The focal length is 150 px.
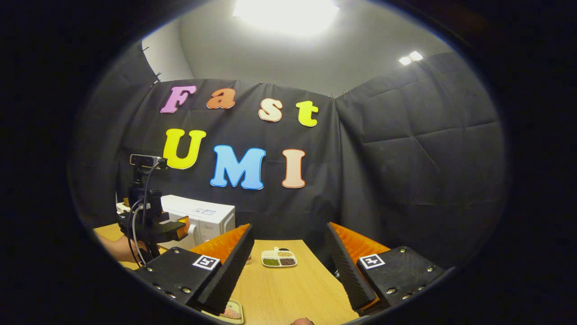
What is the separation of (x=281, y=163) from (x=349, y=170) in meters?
0.44

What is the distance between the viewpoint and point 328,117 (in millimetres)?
1085

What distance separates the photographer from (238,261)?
0.286 feet

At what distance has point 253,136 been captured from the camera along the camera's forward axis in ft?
3.14

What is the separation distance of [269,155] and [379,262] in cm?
93.3

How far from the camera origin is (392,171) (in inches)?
22.39

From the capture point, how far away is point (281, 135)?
1.00 metres

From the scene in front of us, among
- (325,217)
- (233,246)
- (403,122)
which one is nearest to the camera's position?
(233,246)

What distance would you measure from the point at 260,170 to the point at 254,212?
318 mm

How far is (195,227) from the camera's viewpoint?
0.39 metres

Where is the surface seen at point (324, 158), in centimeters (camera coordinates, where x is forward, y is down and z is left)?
(102.1, -6.2, -25.6)

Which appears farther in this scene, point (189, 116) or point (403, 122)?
point (189, 116)

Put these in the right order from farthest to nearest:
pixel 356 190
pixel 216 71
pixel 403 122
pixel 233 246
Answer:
pixel 216 71, pixel 356 190, pixel 403 122, pixel 233 246

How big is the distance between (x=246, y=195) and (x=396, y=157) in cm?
88.7

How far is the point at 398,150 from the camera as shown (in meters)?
0.54

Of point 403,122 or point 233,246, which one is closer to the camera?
point 233,246

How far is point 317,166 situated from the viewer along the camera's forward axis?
39.73 inches

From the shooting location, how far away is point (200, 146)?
0.86 metres

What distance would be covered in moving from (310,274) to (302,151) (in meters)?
0.84

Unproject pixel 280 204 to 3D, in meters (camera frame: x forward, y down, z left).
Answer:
(0.918, 0.288, 0.056)

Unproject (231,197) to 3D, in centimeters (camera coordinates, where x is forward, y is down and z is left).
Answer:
(86.4, 22.7, 36.5)

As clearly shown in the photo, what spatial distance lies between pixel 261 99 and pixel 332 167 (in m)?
0.80

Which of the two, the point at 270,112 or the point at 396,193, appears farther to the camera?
the point at 270,112
